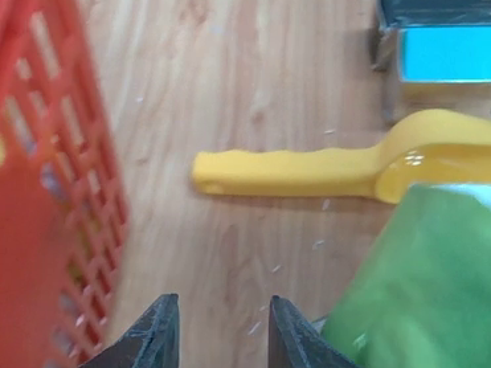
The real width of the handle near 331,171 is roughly 27 mm.
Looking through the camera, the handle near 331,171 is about 335 mm away.
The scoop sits 309 mm from the camera.
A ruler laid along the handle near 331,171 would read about 111 mm.
